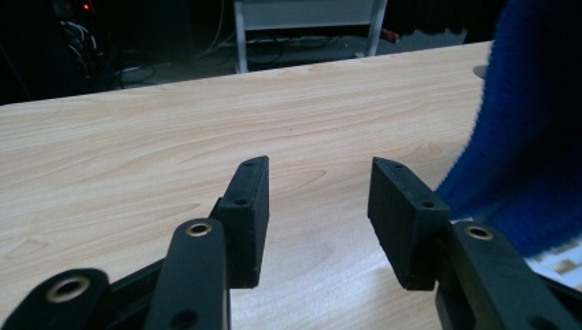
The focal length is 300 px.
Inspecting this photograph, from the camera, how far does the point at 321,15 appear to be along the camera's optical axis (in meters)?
1.54

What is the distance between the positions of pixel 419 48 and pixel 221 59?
1.36m

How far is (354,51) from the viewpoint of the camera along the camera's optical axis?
1.91 metres

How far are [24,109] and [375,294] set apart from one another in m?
0.35

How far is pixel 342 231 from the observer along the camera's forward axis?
19.9 cm

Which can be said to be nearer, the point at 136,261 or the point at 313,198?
the point at 136,261

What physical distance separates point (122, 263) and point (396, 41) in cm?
233.0

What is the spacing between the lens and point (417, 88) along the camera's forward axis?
0.34 m

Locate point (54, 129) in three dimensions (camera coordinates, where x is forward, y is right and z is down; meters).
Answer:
(0.263, -0.211, -0.032)

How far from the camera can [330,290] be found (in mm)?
170

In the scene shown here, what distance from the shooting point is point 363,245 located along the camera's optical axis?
192 mm

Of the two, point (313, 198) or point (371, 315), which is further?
point (313, 198)

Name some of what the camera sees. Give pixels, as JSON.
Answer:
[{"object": "cloth", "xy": [529, 138]}]

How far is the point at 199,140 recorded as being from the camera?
0.26 m

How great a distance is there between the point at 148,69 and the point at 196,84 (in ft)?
5.01

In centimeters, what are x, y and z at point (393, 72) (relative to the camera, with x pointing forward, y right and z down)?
(36.3, 12.4, -11.4)

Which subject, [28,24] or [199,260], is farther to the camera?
[28,24]

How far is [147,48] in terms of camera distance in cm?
148.3
